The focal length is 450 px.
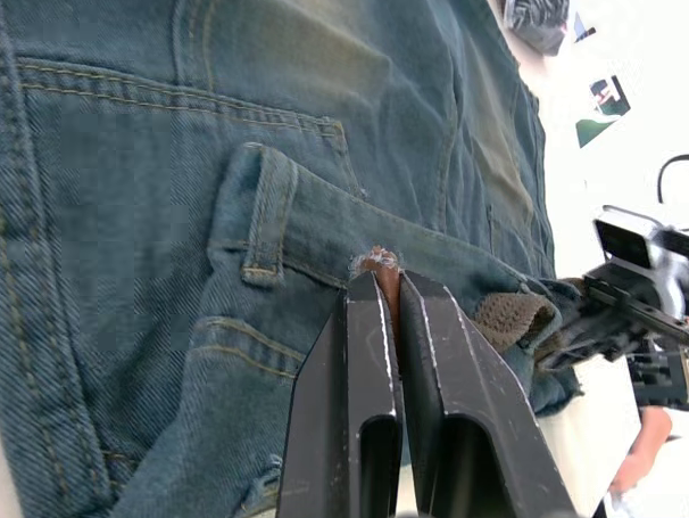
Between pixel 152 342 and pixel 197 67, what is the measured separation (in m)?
0.100

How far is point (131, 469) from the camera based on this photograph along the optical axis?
11.8cm

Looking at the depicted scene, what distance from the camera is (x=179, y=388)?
0.131 metres

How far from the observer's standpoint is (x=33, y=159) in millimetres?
118

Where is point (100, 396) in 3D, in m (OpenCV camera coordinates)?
(-0.064, 0.036, 0.117)

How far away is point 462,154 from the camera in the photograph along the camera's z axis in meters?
0.329

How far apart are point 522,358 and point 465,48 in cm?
27.5

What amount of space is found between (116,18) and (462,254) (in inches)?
7.18

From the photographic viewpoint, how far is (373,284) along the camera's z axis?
0.288 feet

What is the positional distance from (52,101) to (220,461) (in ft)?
0.357

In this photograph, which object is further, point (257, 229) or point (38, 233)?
point (257, 229)

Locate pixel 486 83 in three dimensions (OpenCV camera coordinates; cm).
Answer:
(13.3, -16.5, 41.8)

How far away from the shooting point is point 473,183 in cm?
34.0

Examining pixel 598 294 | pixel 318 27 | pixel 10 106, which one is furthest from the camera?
pixel 598 294

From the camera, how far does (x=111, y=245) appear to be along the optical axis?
12.8cm

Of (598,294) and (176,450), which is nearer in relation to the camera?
(176,450)

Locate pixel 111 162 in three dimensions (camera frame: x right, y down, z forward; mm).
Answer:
(-68, -28, 132)

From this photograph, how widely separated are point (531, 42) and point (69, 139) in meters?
0.626

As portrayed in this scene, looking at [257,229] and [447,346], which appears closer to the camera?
[447,346]

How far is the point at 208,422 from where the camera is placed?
0.123m

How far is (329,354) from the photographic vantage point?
7.1 centimetres

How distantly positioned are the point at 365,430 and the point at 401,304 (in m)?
0.032

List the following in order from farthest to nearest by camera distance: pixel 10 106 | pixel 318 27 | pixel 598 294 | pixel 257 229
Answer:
pixel 598 294 → pixel 318 27 → pixel 257 229 → pixel 10 106
